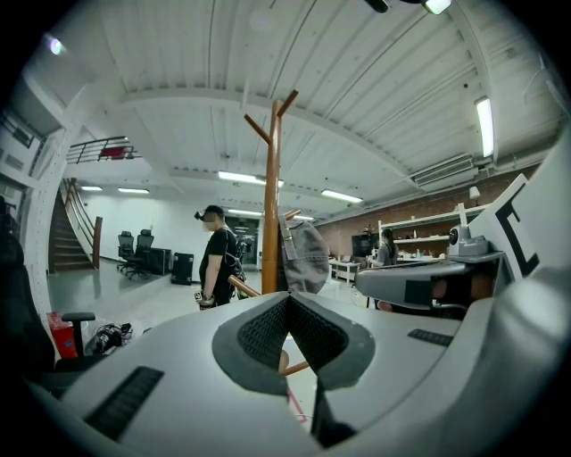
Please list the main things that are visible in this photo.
The photo shows a wooden coat stand with a grey item hanging on it, people, office chairs, a staircase, shelves and part of the gripper.
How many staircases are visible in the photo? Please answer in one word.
One
Which of these two is further from the camera: the point near x=272, y=197, the surface at x=301, y=158?
surface at x=301, y=158
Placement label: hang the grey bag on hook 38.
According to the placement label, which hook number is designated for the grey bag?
The label designates hook 38 for the grey bag.
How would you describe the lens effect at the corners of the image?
Dark, rounded fisheye vignetting.
Which is closer: the surface at x=289, y=151, the surface at x=198, y=250?
surface at x=289, y=151
